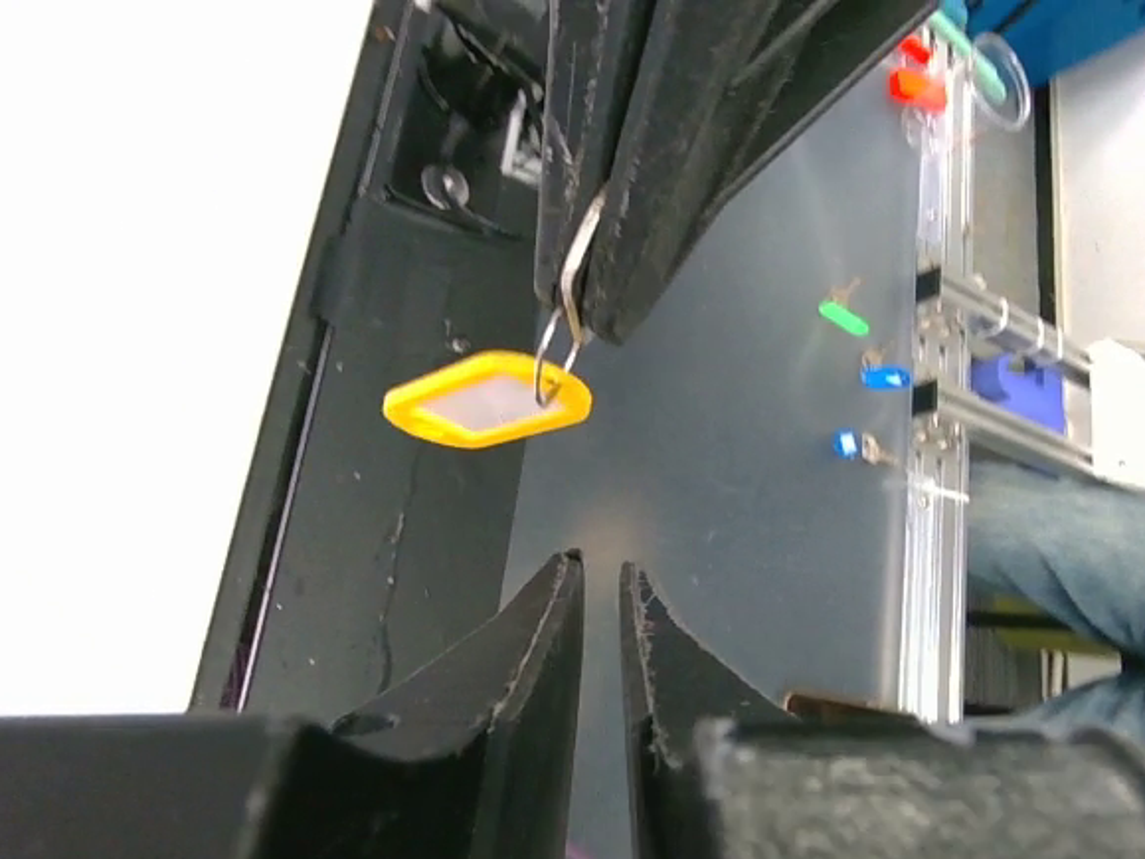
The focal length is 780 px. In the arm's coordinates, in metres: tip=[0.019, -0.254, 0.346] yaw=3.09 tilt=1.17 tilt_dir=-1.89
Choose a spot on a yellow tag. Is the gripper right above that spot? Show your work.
Yellow tag: pixel (477, 404)
Going straight down, the gripper lands at: (306, 620)
Gap right in the image ≈ -0.028 m, after correcting for the viewing angle (in raw pixels, the point is right of the landing spot)
Gap up in the image ≈ 0.027 m
Image right, in the arm's axes = (cos(yaw), sin(yaw)) = (cos(3.09), sin(3.09)) = (-0.999, 0.052)
Image up, in the arm's axes = (-sin(yaw), cos(yaw)) = (-0.052, -0.999)
Move = gap right * image right + gap up * image up = -0.028 * (-0.999, 0.052) + 0.027 * (-0.052, -0.999) = (0.027, -0.028) m
New position = tip + move = (0.019, -0.254) + (0.027, -0.028) = (0.046, -0.282) m
Length of the move = sqrt(0.027^2 + (-0.028)^2) = 0.039 m
Lined up (within 0.02 m)? 0.039 >= 0.02, so no
